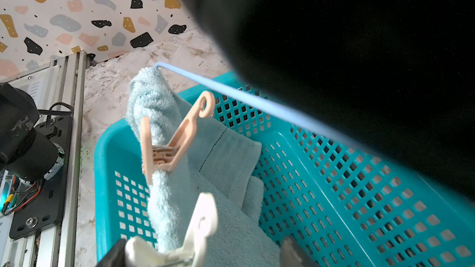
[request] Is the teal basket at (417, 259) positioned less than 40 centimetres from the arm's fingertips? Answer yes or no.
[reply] Yes
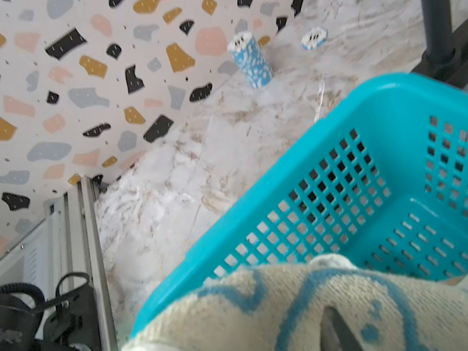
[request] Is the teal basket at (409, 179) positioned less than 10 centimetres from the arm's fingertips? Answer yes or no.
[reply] No
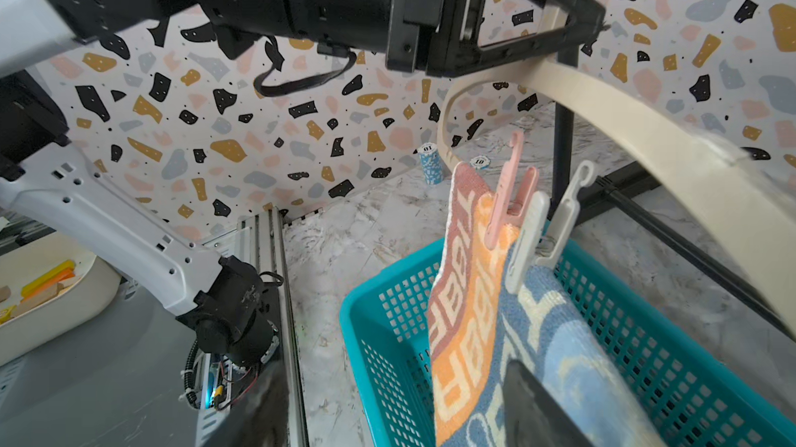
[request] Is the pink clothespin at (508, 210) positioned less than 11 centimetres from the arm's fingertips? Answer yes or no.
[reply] No
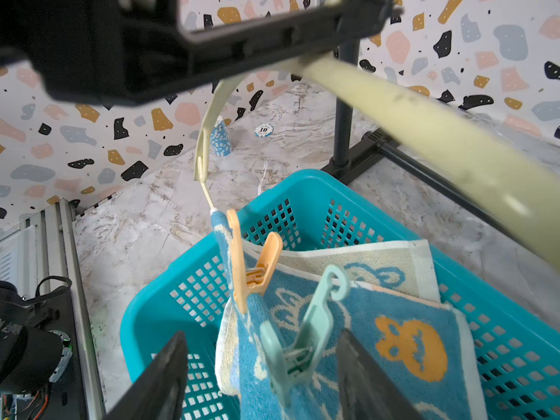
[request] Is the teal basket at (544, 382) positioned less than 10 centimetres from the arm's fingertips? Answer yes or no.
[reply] No
